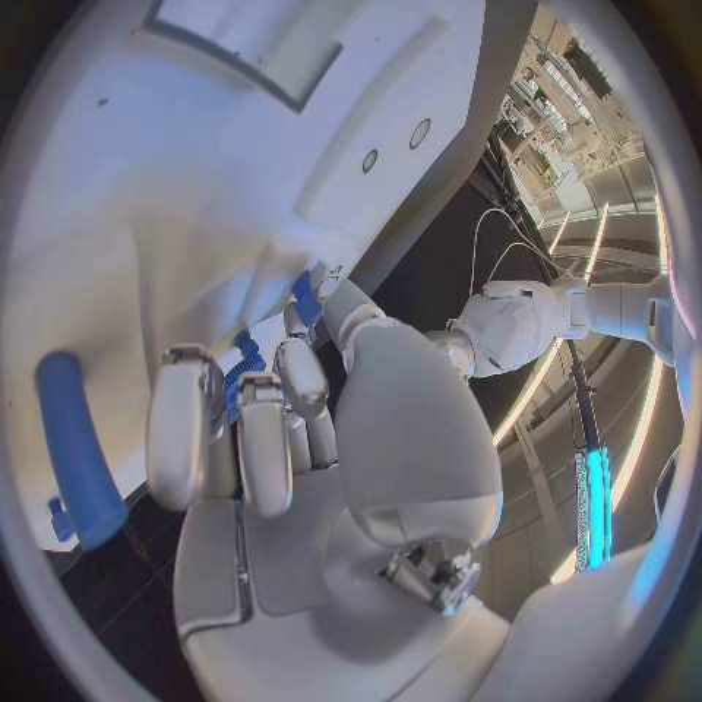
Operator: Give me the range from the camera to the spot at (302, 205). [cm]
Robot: Maybe 9 centimetres.
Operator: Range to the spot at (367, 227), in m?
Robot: The spot at (367, 227) sits about 0.17 metres away.
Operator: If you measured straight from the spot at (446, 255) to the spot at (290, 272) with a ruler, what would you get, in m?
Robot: Around 0.61 metres, point to point.
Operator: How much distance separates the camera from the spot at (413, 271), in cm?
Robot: The depth is 61 centimetres.
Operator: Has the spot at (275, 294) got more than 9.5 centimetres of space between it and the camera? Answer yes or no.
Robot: Yes.
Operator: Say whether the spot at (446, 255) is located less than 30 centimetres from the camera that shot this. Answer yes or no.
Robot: No.
